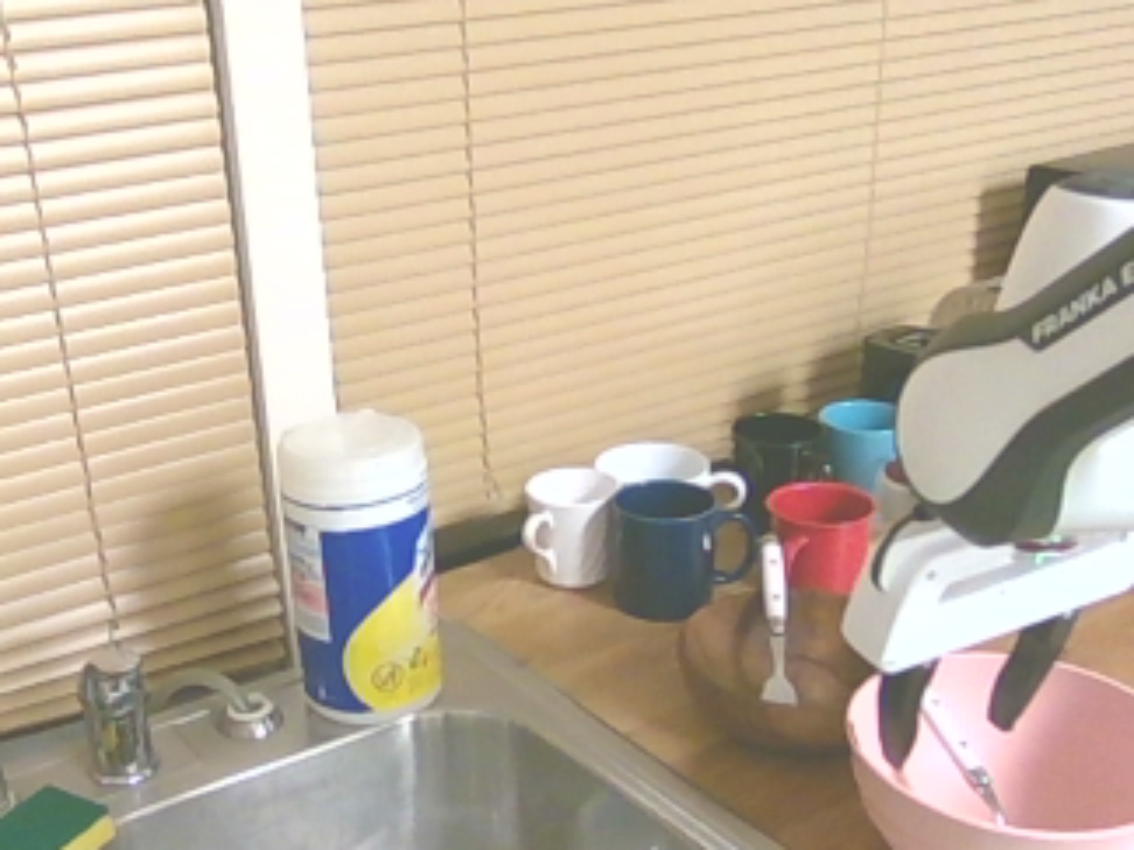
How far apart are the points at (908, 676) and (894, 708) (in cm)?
3.2
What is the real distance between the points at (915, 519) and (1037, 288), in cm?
12.4
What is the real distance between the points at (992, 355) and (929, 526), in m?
0.164
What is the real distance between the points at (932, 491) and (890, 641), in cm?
14.6
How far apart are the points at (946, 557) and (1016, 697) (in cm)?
17.9
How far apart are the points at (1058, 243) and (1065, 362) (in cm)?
13.9
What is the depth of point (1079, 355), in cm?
52.0
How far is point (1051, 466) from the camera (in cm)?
54.2
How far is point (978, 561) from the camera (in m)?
0.715
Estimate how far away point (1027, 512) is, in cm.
56.1
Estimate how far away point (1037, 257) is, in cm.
64.8
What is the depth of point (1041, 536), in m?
0.576
